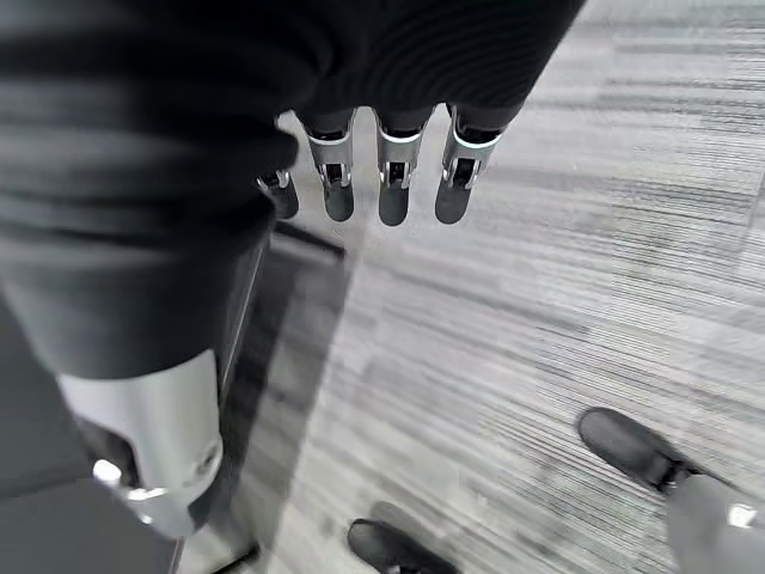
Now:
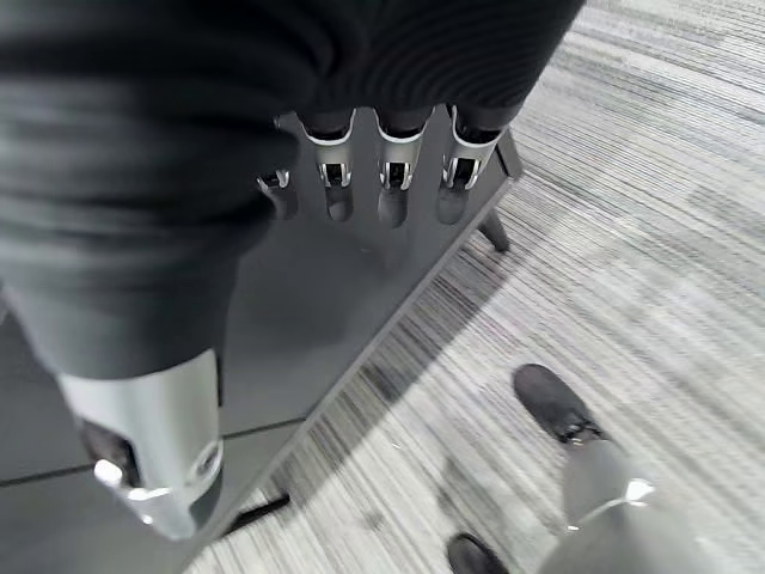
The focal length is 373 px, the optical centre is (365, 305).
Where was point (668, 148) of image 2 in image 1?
hidden
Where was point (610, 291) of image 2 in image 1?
[419, 262]
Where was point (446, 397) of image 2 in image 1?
[344, 392]
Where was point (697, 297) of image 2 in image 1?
[471, 243]
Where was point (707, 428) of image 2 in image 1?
[512, 332]
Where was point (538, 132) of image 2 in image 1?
hidden
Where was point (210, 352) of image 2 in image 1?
on the gripper
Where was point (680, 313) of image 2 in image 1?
[466, 259]
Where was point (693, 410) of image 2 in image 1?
[499, 323]
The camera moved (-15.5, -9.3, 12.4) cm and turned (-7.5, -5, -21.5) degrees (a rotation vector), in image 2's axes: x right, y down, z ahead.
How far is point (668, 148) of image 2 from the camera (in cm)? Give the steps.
In image 1: hidden, so can't triangulate
Depth ≈ 53.8 cm
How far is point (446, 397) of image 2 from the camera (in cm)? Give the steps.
In image 1: (344, 392)
Lens distortion: small
Corrected for the turn = (344, 392) rotated by (7.5, 5, 21.5) degrees = (355, 335)
Disparity in x = 355 - 446 = -91 px
Pixels from centre = 355 - 365 = -10 px
Depth = (focal length × move right - pixels from centre × move ahead) / disparity = (373 × (-15.5) - (-10) × 12.4) / (-91) = (-5781.5 - (-124)) / (-91) = -5657.5 / (-91) = 62.2 cm
